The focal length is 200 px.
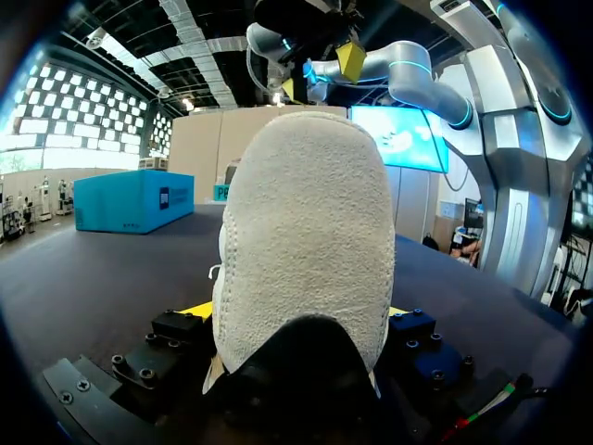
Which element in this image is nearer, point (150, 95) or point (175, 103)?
point (150, 95)

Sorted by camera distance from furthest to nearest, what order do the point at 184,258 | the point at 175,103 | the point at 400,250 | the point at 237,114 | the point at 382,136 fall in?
the point at 175,103 → the point at 237,114 → the point at 382,136 → the point at 400,250 → the point at 184,258

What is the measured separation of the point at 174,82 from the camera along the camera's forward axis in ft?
12.960

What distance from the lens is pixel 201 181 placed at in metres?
2.344

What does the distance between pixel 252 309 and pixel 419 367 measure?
0.180 feet

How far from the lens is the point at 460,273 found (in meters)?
0.235

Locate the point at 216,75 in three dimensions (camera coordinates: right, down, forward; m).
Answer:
(-2.140, -4.138, 3.837)

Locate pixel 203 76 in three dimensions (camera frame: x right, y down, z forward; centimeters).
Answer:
(-256.4, -422.7, 383.1)

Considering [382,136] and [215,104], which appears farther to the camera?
[215,104]

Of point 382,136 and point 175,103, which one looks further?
point 175,103

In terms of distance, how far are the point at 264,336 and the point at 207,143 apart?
2720 millimetres

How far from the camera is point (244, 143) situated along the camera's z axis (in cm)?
223.5

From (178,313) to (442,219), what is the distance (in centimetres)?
316.1

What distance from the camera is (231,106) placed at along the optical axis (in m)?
5.388

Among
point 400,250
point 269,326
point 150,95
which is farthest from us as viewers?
point 150,95

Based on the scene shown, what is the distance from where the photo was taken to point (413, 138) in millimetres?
1501

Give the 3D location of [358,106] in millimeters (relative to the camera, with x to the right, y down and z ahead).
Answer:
(694, -1327, 1774)

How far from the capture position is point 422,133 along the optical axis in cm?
142.7

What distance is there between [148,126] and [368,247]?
740.5 cm

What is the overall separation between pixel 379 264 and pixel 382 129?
2.096m

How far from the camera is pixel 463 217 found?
2105 mm

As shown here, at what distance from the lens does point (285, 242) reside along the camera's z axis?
0.054m

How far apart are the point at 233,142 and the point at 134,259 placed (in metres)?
2.378
